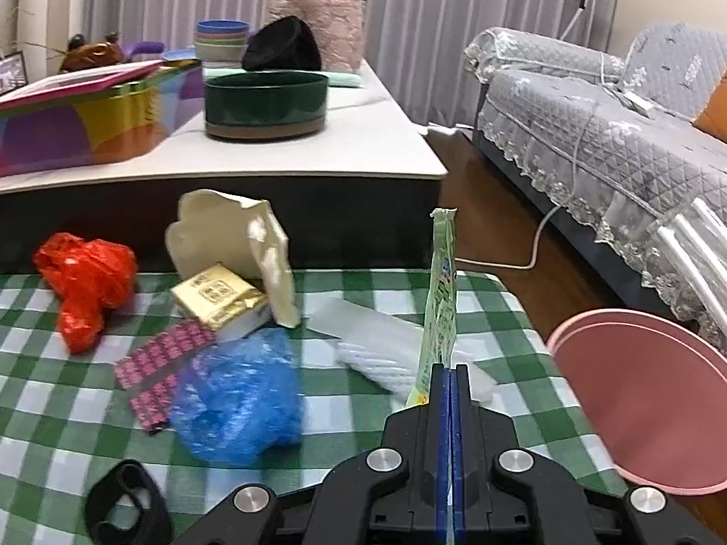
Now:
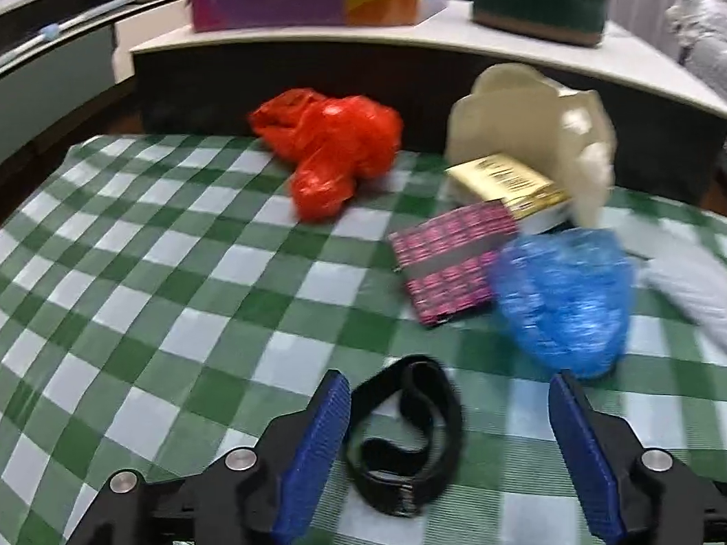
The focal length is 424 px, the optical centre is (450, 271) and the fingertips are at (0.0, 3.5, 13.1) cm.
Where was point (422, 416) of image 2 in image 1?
[138, 504]
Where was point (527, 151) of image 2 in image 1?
[236, 259]
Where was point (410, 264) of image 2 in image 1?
[129, 386]
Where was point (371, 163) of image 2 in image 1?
[110, 297]
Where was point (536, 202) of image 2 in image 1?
[232, 310]
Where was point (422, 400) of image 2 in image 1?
[133, 494]
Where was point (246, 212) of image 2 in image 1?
[36, 350]
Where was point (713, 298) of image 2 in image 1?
[404, 367]
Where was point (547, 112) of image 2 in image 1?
[240, 224]
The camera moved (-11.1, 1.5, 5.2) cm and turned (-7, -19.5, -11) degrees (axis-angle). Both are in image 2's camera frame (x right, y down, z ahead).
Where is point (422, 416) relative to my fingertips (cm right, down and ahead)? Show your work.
Match in image 1: (138, 504)
Lens distortion: too large to triangulate
Estimated depth ≈ 16.5 cm
Right of the camera ≈ -1.2 cm
Down from the camera ≈ 5.9 cm
Offset = (right, down, depth) − fingertips = (-1.2, 5.9, 16.5) − (0.0, 3.5, 13.1) = (-1.2, 2.4, 3.4) cm
If I closed now, would that point be between the fingertips? no
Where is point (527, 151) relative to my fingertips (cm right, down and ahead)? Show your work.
Match in image 1: (236, 259)
Lens distortion: too large to triangulate
Estimated depth ≈ 30.1 cm
Right of the camera ≈ 5.7 cm
Down from the camera ≈ -8.8 cm
Offset = (right, down, depth) − fingertips = (5.7, -8.8, 30.1) − (0.0, 3.5, 13.1) = (5.7, -12.3, 17.0) cm
If I closed now, would that point be between the fingertips? no
